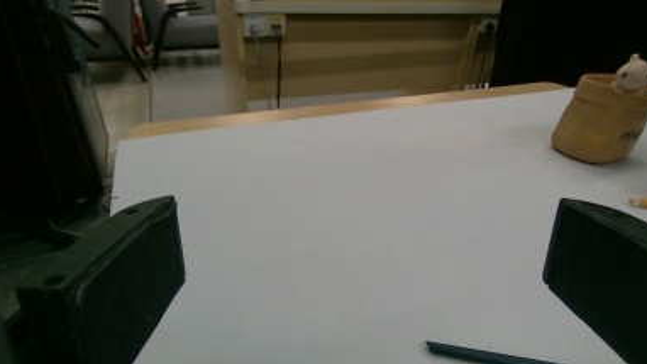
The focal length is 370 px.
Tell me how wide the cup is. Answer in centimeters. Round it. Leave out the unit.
7
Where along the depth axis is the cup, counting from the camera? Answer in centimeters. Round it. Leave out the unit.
36
